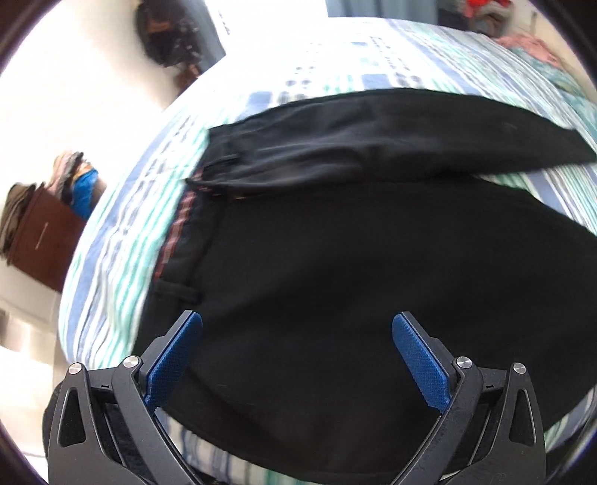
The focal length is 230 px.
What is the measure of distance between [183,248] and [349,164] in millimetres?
153

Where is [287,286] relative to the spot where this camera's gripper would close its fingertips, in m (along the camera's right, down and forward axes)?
(-0.004, -0.010, 0.010)

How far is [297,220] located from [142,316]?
0.153m

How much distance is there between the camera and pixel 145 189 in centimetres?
26.7

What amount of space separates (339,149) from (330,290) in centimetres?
12.0

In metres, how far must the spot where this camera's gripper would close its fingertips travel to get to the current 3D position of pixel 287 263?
0.031

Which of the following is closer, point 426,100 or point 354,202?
point 354,202

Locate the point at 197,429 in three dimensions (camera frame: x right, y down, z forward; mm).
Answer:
(-67, 126, 111)

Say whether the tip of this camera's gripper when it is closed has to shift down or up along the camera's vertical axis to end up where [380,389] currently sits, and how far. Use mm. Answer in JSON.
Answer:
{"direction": "down", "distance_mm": 41}

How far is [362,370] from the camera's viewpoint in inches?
4.20

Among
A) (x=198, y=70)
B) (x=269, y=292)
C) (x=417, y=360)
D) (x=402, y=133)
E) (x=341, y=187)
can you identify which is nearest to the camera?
(x=417, y=360)

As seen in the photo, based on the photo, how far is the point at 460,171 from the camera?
0.155 m

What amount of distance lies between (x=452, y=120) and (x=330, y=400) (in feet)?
0.967

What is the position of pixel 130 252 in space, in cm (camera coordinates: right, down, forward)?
(-18.4, 0.6, 21.0)

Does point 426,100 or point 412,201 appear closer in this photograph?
point 412,201

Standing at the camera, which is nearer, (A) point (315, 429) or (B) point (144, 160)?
(A) point (315, 429)

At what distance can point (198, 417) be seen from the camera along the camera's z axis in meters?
0.112

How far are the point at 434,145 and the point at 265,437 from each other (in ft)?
0.848

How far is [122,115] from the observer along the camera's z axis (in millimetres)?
1225

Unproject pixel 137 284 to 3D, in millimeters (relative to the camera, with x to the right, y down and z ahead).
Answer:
(-155, 36, 186)

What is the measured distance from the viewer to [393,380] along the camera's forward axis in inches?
3.93

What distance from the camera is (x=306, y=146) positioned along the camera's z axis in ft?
0.675

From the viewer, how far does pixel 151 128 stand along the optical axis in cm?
39.7

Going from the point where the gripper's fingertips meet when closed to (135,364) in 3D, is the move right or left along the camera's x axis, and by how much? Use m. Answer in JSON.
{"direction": "left", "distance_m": 0.057}

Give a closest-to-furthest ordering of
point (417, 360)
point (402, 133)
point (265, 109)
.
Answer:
point (417, 360) → point (402, 133) → point (265, 109)

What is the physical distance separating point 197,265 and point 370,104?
0.272 m

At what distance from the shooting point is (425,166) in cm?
16.2
